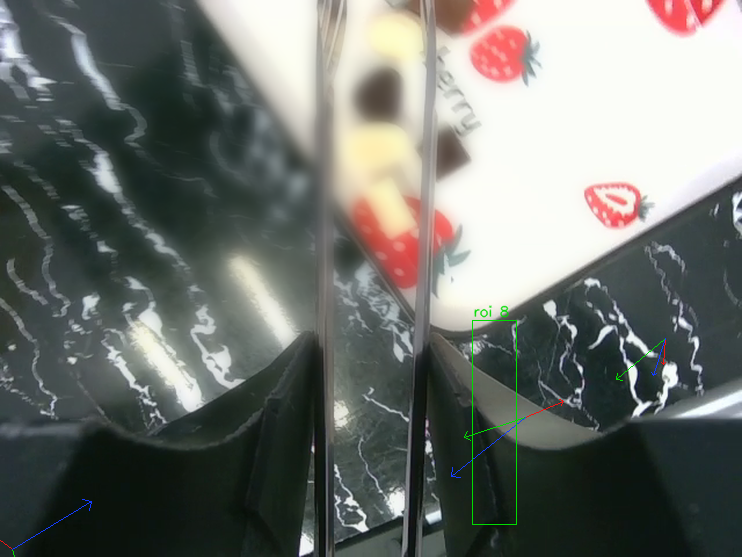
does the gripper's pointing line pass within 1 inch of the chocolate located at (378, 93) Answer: yep
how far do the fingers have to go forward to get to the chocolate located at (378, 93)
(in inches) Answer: 7.6 inches
